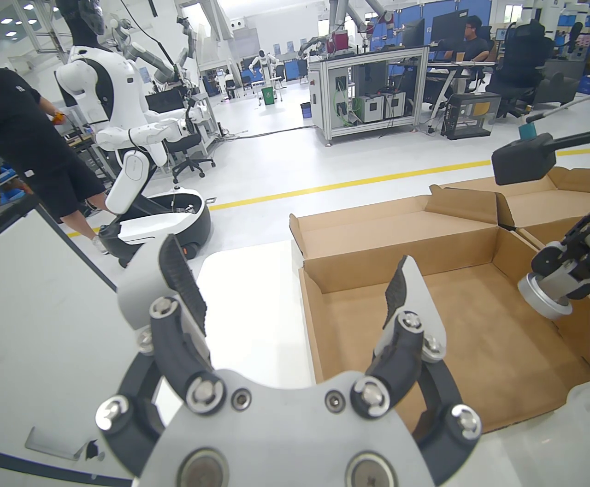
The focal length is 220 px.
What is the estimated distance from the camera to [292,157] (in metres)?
2.750

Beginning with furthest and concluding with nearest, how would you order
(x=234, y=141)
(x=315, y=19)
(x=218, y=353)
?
(x=315, y=19) > (x=234, y=141) > (x=218, y=353)

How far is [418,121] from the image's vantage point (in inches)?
107.02

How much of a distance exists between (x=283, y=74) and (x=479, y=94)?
4.910 metres

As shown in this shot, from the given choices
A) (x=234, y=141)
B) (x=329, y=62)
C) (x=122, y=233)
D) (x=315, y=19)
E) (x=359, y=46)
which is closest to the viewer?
(x=122, y=233)

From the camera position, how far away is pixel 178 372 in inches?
2.45

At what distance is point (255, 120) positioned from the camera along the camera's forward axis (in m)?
4.363

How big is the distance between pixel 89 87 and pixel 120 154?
15.78 inches

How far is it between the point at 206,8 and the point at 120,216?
5.588 m

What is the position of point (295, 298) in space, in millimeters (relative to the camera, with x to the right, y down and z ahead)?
(14, 89, 381)

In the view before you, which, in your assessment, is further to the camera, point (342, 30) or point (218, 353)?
point (342, 30)

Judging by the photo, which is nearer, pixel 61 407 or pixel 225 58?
pixel 61 407

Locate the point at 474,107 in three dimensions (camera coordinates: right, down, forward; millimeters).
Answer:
(2137, -1592, 2355)

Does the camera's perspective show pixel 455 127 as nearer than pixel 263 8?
Yes

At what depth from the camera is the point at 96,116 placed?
0.985 metres

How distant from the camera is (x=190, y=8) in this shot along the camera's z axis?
403.1cm

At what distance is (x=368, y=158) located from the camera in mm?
2350

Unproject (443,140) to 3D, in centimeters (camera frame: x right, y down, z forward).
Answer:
(178.2, -120.2, 242.6)

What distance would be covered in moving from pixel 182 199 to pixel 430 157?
2.361 metres

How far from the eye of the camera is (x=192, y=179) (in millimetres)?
2759

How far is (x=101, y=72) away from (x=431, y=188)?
1476 millimetres

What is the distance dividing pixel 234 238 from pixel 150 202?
0.661 metres

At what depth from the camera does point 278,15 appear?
4679 millimetres
